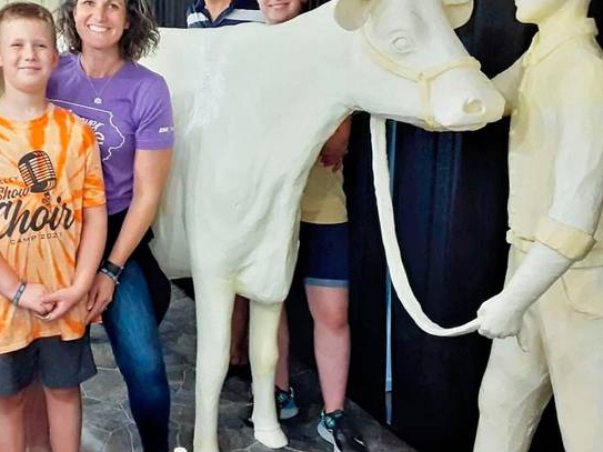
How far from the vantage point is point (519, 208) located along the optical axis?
68.1 inches

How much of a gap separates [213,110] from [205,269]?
1.36 ft

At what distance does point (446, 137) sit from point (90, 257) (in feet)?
3.45

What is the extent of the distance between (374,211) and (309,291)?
39cm

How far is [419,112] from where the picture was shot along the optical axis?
1759mm

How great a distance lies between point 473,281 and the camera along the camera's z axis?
225 centimetres

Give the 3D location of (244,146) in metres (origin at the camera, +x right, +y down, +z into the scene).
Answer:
(-0.14, -0.20, 1.99)

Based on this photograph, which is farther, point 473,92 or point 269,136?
point 269,136

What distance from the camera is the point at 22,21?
167cm

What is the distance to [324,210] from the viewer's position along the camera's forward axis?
2.37m

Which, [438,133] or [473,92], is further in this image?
[438,133]

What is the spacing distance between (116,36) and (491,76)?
96 cm

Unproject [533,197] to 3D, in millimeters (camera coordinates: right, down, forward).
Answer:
(479, -60, 1693)

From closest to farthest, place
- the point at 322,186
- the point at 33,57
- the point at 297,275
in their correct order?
the point at 33,57, the point at 322,186, the point at 297,275

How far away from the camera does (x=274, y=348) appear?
2.28m

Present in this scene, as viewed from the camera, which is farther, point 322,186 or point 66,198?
point 322,186

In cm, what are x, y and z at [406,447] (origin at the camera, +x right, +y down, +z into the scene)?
(33, 70, 256)

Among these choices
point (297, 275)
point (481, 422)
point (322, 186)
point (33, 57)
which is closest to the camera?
point (33, 57)

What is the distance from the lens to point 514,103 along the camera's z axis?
5.75 ft

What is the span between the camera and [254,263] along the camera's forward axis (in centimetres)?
209

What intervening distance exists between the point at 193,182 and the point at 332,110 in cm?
41

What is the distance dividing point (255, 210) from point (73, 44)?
62 cm

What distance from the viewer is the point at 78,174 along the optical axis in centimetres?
175
